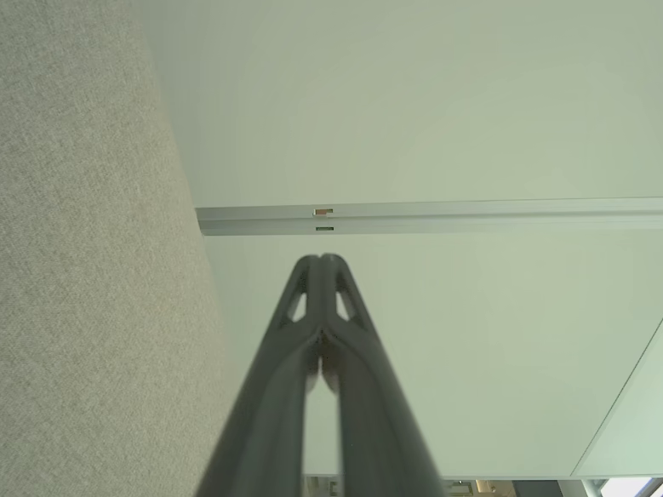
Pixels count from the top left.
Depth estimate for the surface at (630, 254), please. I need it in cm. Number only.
80.7
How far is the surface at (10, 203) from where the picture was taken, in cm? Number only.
17.4
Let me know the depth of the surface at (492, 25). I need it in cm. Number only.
58.4
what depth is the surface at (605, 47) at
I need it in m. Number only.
0.598
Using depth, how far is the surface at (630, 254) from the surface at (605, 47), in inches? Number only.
15.9
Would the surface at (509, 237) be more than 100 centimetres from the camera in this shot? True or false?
False
